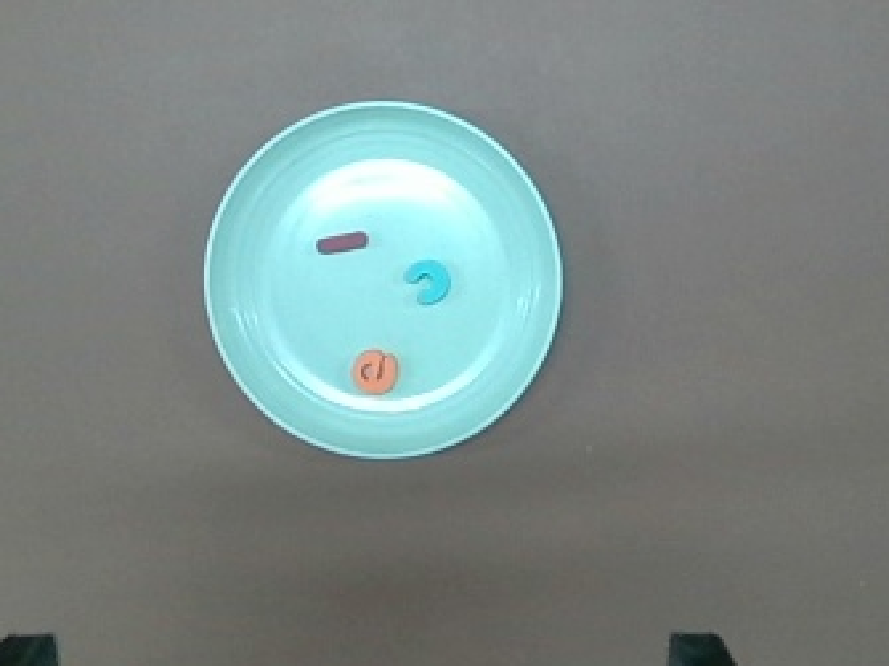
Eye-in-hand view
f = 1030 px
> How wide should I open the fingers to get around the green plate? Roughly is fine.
I'd put it at 20cm.
